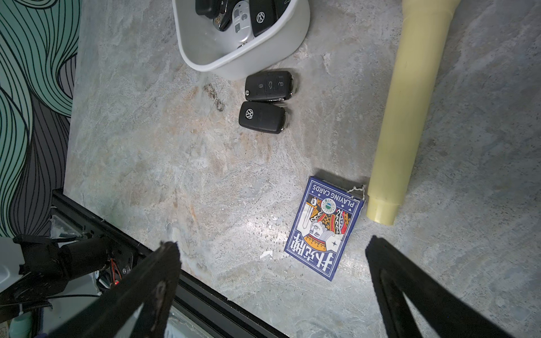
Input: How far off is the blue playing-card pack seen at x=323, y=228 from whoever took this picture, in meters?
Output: ~0.205 m
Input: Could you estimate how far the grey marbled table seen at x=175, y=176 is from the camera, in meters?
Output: ~0.328 m
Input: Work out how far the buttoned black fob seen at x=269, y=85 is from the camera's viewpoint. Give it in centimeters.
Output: ~24.5 cm
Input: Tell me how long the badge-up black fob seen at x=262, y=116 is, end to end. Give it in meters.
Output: ~0.065 m
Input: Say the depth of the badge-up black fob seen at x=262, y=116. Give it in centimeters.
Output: ~24.9 cm
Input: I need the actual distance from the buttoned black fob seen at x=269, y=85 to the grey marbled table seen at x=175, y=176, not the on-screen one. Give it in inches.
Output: ~8.4 in
